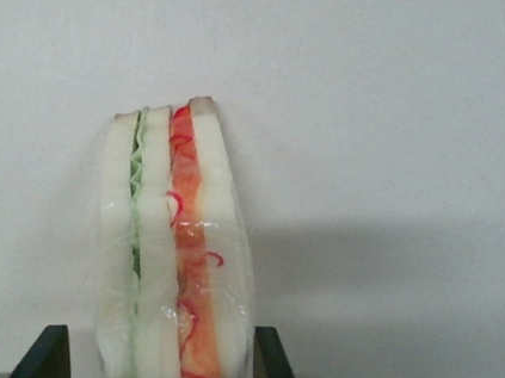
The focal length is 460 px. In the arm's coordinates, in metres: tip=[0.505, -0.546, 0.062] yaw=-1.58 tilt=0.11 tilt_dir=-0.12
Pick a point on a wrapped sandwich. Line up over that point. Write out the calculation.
Wrapped sandwich: pixel (171, 285)
Going straight down, the gripper lands at: (163, 343)
Offset right in the image ≈ 0.004 m
Offset up in the image ≈ 0.025 m
Image right, in the arm's axes = (cos(yaw), sin(yaw)) = (cos(-1.58), sin(-1.58)) = (-0.009, -1.000)
Image up, in the arm's axes = (-sin(yaw), cos(yaw)) = (1.000, -0.009)
Move = offset right × image right + offset up × image up = 0.004 × (-0.009, -1.000) + 0.025 × (1.000, -0.009) = (0.025, -0.004) m
Goal = tip + move = (0.505, -0.546) + (0.025, -0.004) = (0.530, -0.550) m
Length of the move = √(0.025² + (-0.004)²) = 0.025 m
Lined up to begin with (within 0.02 m)? 0.025 ≥ 0.02, so no
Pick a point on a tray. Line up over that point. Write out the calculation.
Tray: pixel (410, 84)
Going straight down, the gripper lands at: (163, 343)
Offset right in the image ≈ 0.114 m
Offset up in the image ≈ 0.100 m
Image right, in the arm's axes = (cos(yaw), sin(yaw)) = (cos(-1.58), sin(-1.58)) = (-0.009, -1.000)
Image up, in the arm's axes = (-sin(yaw), cos(yaw)) = (1.000, -0.009)
Move = offset right × image right + offset up × image up = 0.114 × (-0.009, -1.000) + 0.100 × (1.000, -0.009) = (0.099, -0.115) m
Goal = tip + move = (0.505, -0.546) + (0.099, -0.115) = (0.604, -0.661) m
Length of the move = √(0.099² + (-0.115)²) = 0.152 m
Lined up to begin with (within 0.02 m)? 0.152 ≥ 0.02, so no
